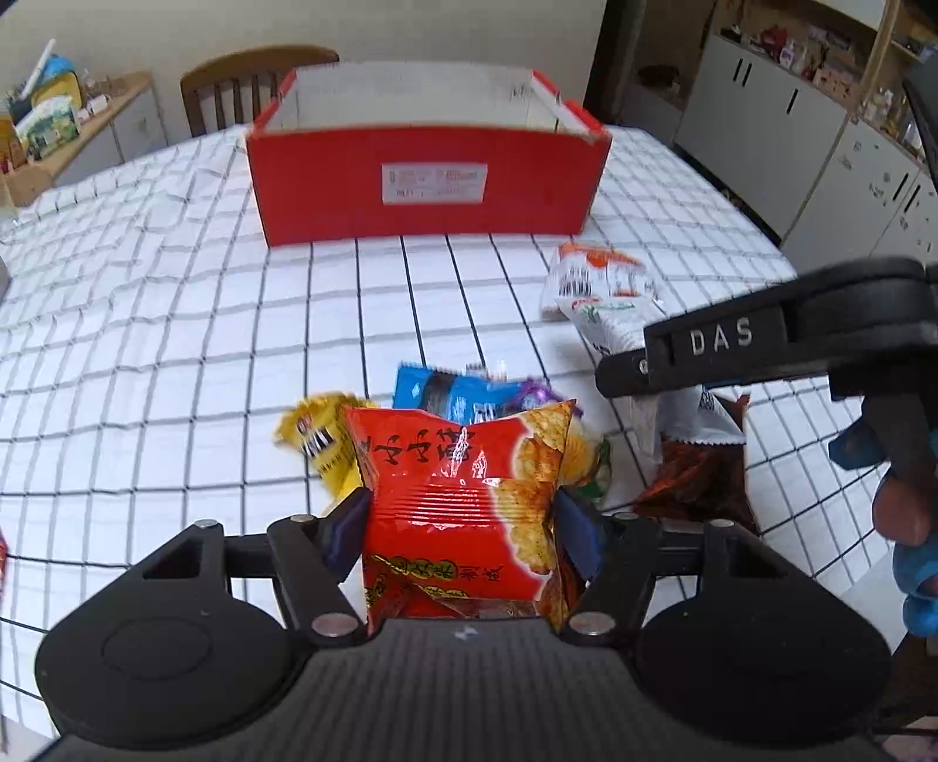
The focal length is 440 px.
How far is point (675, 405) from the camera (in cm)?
16.4
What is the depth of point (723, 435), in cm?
16.5
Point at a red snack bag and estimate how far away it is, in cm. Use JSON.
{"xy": [457, 538], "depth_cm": 12.3}
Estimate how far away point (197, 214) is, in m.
0.364
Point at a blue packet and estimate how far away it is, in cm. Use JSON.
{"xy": [467, 400], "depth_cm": 22.6}
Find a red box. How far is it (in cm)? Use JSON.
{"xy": [359, 149], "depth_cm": 27.4}
